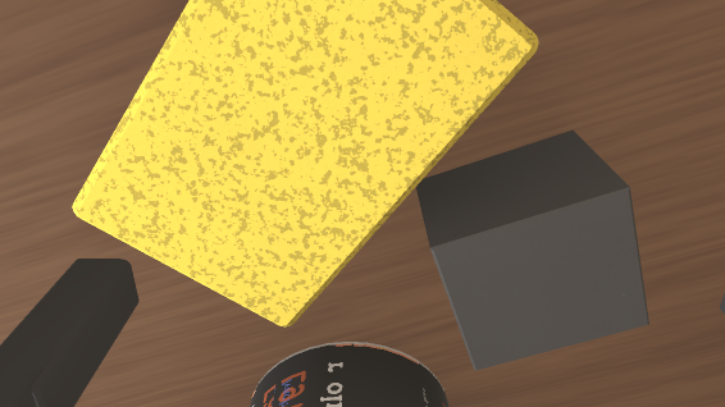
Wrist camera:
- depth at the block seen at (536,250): 12 centimeters.
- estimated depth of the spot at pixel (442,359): 18 centimeters.
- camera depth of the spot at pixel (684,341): 17 centimeters.
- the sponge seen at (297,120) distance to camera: 11 centimeters.
